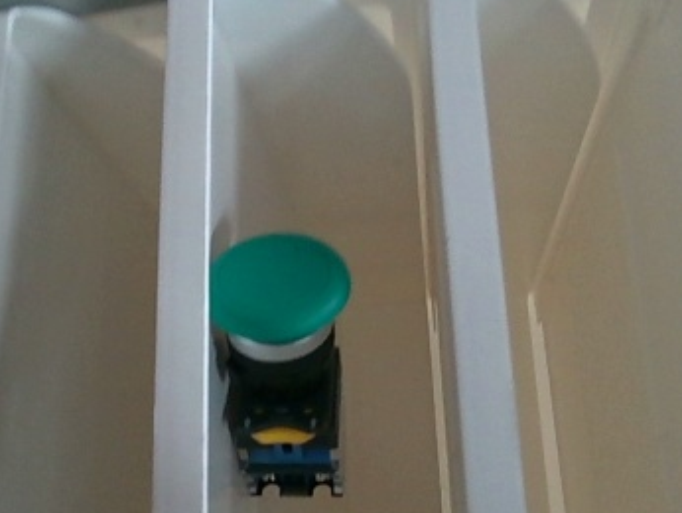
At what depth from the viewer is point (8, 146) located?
0.21 m

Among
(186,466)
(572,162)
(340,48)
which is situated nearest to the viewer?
(186,466)

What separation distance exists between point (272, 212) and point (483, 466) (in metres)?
0.14

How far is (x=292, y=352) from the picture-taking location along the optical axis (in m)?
0.19

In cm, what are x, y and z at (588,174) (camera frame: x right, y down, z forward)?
(10.4, -3.4, 33.9)

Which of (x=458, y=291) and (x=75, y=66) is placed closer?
(x=458, y=291)

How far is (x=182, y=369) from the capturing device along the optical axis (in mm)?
174

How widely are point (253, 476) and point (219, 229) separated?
0.07 meters

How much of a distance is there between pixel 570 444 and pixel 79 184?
301mm

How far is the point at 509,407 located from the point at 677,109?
102mm

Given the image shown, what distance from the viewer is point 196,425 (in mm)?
168

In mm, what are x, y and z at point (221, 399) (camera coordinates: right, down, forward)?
(-30, 36, 190)

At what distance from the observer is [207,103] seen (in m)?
0.20

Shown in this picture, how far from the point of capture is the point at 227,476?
18.3 cm

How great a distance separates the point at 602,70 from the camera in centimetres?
27.3

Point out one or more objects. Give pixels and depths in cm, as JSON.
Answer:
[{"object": "button", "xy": [276, 279], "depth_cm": 19.2}]

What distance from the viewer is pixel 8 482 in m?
0.19

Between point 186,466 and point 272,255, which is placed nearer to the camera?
point 186,466
